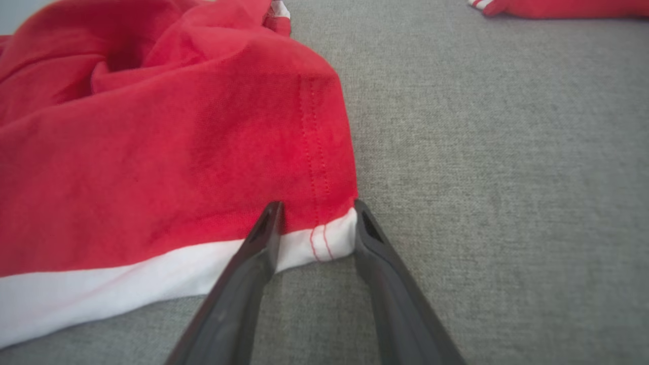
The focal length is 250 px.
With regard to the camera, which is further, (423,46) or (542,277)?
(423,46)

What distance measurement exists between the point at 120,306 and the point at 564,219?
0.162 meters

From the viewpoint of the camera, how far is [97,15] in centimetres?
10.4

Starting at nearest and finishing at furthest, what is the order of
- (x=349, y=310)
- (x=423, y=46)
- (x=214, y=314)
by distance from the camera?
(x=214, y=314), (x=349, y=310), (x=423, y=46)

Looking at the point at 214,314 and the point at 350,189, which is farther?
the point at 350,189

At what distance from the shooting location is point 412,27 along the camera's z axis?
0.154 metres

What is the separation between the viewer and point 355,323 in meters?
0.079

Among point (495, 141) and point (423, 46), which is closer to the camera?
point (495, 141)

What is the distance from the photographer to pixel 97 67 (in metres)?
0.098

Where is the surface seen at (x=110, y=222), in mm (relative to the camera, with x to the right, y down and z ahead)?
(-84, 8, 95)

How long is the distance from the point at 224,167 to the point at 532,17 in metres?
0.201

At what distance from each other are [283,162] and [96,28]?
10.3 cm

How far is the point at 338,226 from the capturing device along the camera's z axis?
9.4cm

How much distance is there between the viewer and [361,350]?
7.5 centimetres

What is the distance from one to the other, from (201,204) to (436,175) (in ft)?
0.300

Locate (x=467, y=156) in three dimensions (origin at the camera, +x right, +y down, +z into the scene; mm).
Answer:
(56, -18, 98)

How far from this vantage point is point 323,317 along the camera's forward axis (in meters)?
0.081

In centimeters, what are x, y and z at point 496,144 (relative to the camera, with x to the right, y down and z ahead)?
(6.9, -2.3, 10.0)

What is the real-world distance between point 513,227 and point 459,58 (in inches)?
3.92

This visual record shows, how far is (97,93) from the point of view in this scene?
9.6 centimetres

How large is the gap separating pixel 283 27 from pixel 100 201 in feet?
0.472

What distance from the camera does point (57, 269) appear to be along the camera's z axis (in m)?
0.096

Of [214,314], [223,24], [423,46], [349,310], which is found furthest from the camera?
[423,46]
